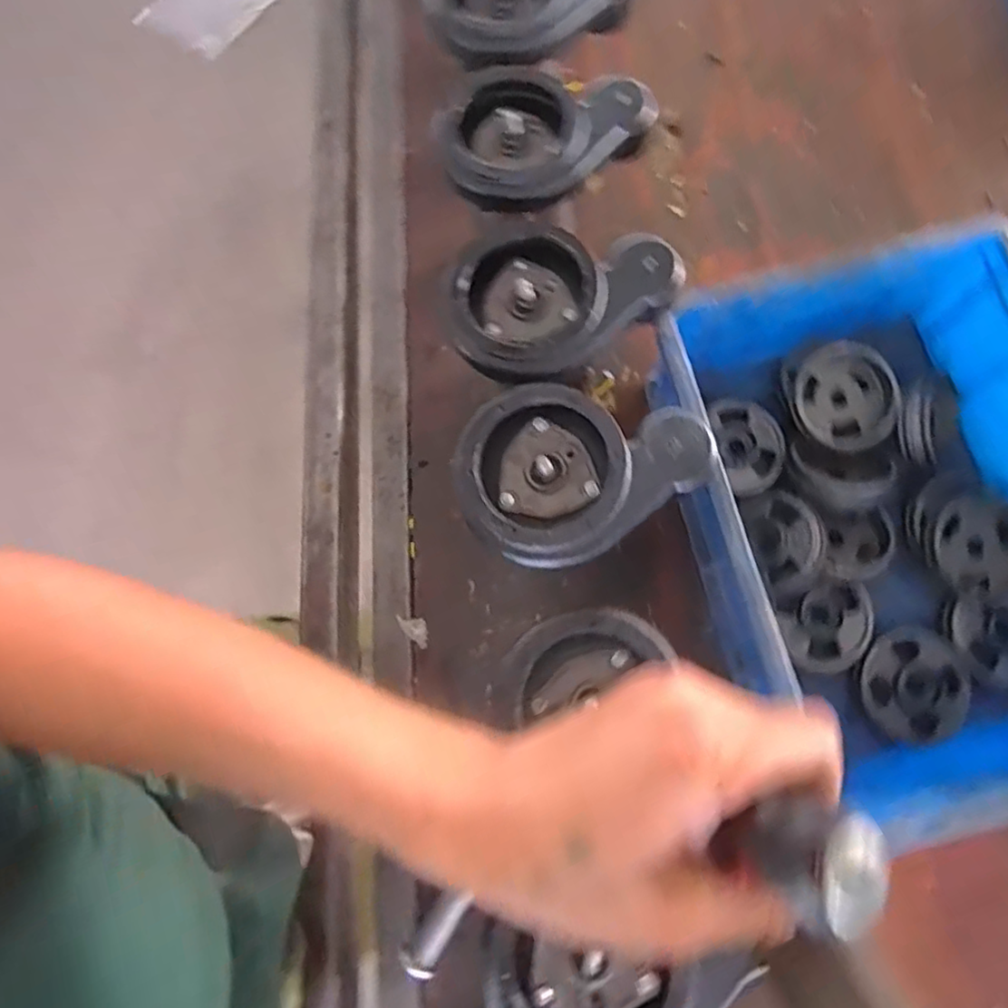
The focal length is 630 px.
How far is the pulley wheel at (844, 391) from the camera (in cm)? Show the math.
Endpoints: (844, 340), (844, 455)
Physical size: about 10.3 cm
Size in the image = 455 - 340 = 115 px
Distance from the camera = focal length * physical size / size in the image = 630 * 10.3 / 115 = 56.4 cm
